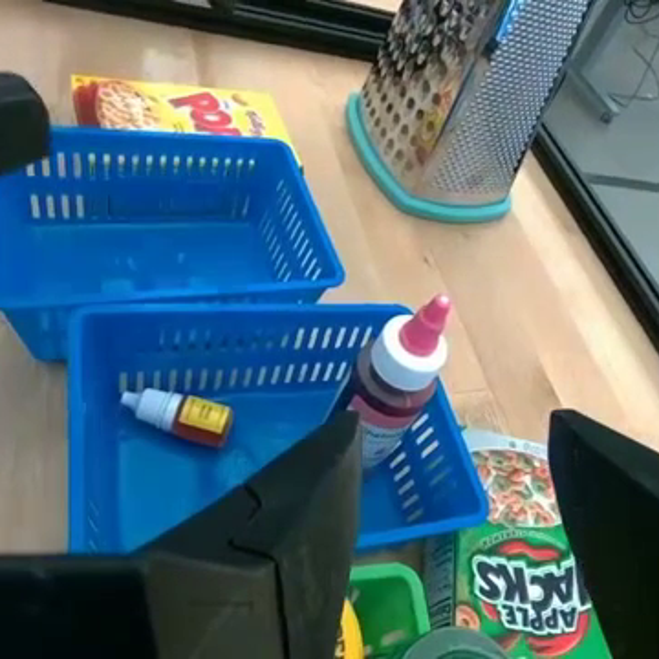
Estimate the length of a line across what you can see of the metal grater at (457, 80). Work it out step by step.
Physical size ≈ 13.3 cm
Opposite edges: (380, 49), (541, 115)
Size in the image = √((541 - 380)² + (115 - 49)²) = 174 px
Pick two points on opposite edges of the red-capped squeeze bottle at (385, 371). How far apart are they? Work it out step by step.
Physical size ≈ 3.1 cm
Opposite edges: (360, 358), (431, 396)
Size in the image = √((431 - 360)² + (396 - 358)²) = 81 px
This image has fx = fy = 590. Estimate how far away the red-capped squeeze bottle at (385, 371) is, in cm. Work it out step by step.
Distance from the camera = focal length · physical size / size in the image = 590 · 3.1 / 81 = 22.6 cm
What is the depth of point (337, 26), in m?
0.545
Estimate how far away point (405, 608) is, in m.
0.205
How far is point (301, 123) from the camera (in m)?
0.459
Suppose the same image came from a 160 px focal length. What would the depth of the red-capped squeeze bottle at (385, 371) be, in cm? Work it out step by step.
Distance from the camera = focal length · physical size / size in the image = 160 · 3.1 / 81 = 6.1 cm
